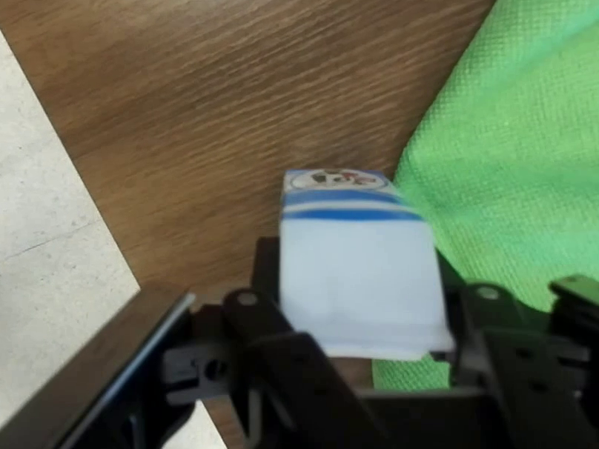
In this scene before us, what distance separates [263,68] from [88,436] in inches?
6.12

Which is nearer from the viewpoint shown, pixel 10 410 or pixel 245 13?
pixel 245 13

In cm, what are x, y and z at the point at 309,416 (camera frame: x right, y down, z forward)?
(0.1, 2.9, 8.2)

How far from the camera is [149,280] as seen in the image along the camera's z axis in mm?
235

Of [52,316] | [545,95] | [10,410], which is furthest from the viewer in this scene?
[10,410]

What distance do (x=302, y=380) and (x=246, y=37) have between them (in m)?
0.15

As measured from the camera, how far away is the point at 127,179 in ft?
0.73

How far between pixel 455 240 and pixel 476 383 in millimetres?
106

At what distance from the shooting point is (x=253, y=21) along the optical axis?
7.94 inches

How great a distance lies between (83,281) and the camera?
3.192ft

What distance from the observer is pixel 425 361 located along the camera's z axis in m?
0.20

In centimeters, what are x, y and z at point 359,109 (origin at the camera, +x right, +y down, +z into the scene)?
(2.2, -4.4, 20.8)

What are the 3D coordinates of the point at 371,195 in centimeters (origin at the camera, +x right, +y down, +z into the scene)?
(2.1, -0.9, 16.6)

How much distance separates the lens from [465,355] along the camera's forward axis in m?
0.12

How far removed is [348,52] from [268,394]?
0.470 ft

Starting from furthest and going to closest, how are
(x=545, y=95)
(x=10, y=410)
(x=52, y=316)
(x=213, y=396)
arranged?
(x=10, y=410), (x=52, y=316), (x=545, y=95), (x=213, y=396)

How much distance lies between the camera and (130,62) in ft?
0.69

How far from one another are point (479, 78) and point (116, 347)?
14.7cm

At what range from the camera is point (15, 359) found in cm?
104.1

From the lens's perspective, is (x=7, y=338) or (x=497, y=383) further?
(x=7, y=338)

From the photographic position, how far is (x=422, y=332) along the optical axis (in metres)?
0.13

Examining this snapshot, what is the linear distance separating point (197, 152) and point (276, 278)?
9.6 cm
